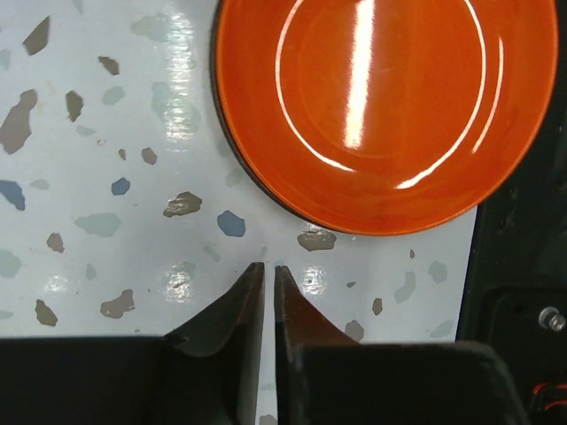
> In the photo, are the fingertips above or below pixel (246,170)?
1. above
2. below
2
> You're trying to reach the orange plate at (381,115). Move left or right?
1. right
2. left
1
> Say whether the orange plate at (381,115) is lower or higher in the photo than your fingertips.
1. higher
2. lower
1
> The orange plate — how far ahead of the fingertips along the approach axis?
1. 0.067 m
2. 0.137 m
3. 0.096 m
1
